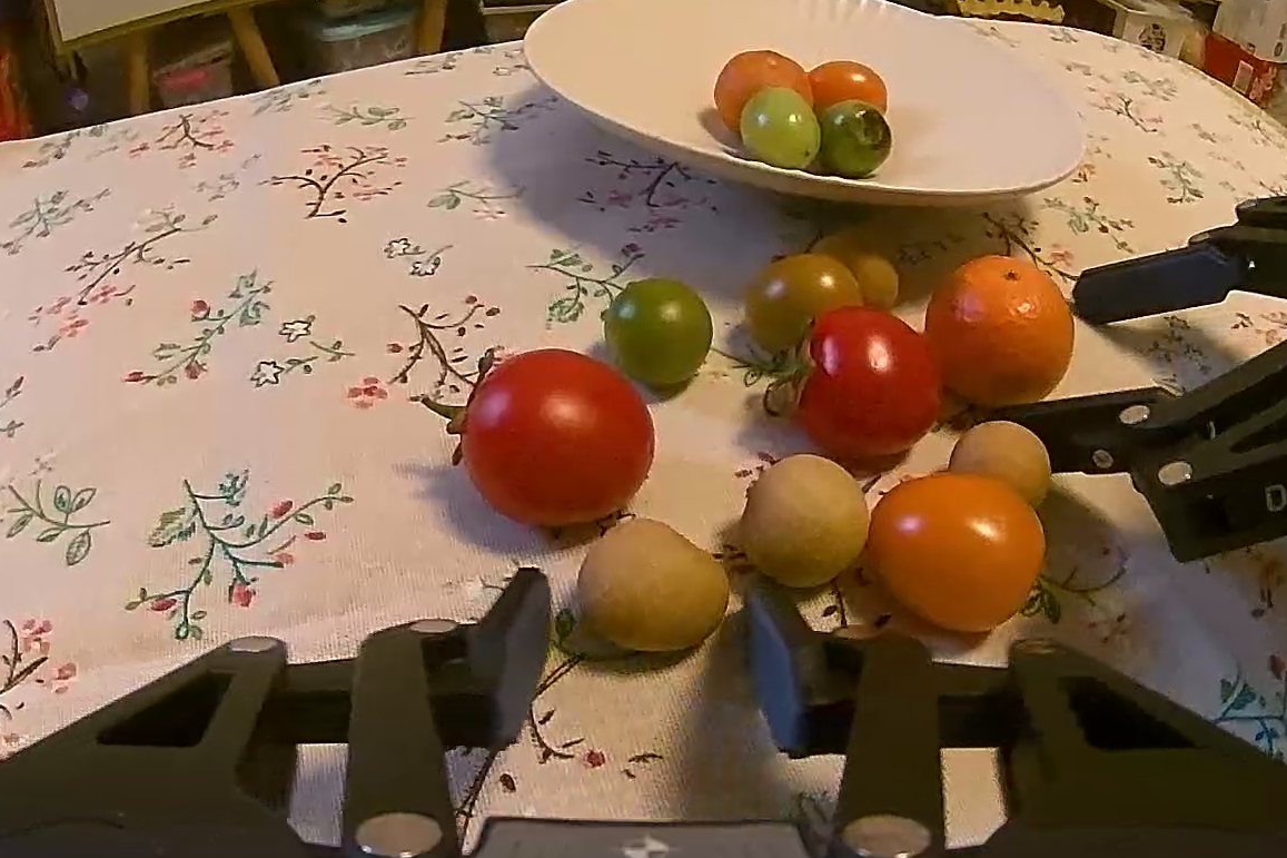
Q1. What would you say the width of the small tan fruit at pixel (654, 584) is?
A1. 29 mm

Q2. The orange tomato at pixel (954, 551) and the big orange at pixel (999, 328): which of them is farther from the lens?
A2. the big orange

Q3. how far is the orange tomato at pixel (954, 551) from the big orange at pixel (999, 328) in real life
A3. 68 mm

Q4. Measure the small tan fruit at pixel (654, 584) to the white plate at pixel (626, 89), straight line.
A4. 210 mm

